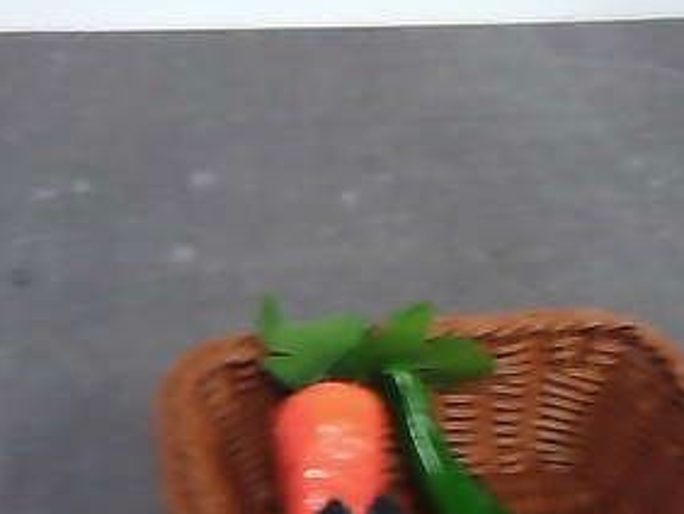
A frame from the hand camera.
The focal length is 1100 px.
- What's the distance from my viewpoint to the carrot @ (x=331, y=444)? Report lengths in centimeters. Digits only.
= 35.8
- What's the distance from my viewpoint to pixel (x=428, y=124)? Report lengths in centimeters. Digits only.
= 68.9
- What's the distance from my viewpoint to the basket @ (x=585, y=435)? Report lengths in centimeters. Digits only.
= 42.9
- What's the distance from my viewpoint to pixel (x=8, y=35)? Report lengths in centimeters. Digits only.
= 75.3
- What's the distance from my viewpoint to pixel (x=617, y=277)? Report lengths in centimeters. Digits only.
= 56.5
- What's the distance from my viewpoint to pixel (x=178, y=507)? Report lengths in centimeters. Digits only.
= 33.7
